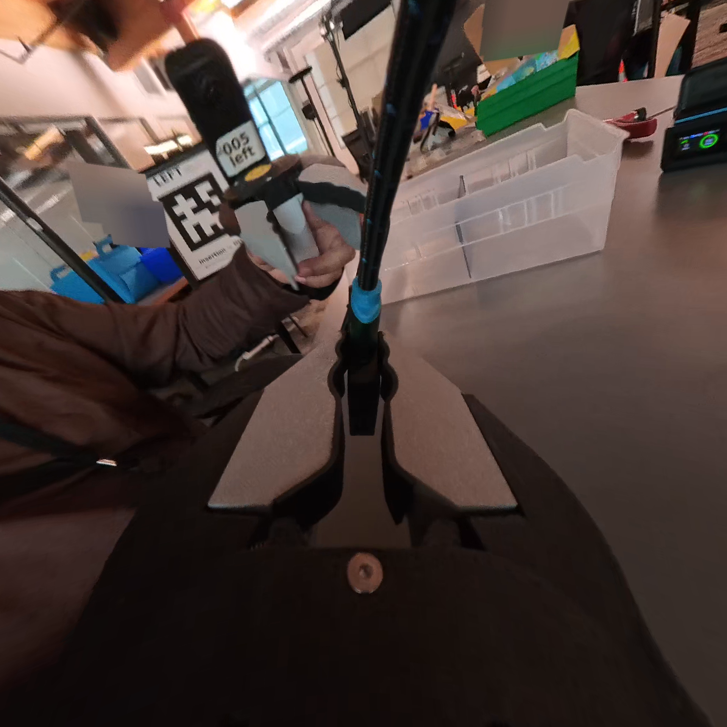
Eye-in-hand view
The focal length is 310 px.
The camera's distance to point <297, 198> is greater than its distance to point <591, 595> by 21 cm.
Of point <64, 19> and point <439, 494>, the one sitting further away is point <64, 19>.
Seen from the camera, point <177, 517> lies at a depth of 6 cm.
